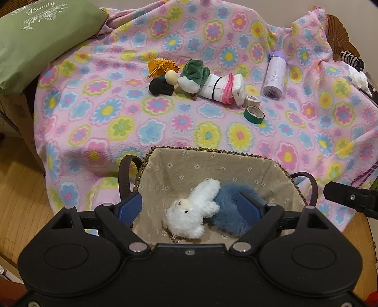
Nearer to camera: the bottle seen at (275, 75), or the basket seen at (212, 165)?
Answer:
the basket
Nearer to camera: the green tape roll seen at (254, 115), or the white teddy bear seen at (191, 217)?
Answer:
the white teddy bear
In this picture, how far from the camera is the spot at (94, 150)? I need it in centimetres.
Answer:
27.1 centimetres
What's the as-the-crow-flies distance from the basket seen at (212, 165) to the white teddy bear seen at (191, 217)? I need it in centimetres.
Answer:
10.3 centimetres
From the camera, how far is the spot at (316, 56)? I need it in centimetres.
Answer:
42.5 centimetres
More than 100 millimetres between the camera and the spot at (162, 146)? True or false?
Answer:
true
